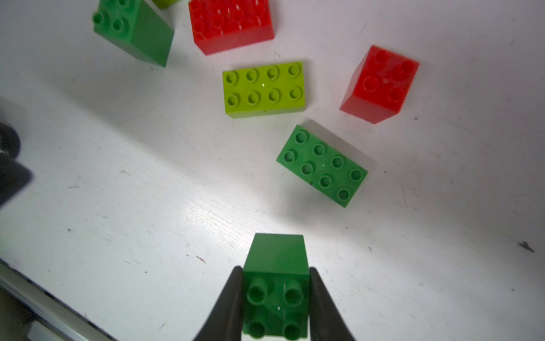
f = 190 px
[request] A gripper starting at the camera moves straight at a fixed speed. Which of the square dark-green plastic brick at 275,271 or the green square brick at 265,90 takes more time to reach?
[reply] the green square brick
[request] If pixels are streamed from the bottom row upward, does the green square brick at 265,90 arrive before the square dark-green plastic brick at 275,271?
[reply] no
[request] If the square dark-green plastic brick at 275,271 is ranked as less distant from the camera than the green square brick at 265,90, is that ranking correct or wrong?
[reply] correct
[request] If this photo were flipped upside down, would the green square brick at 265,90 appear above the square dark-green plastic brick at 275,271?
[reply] no
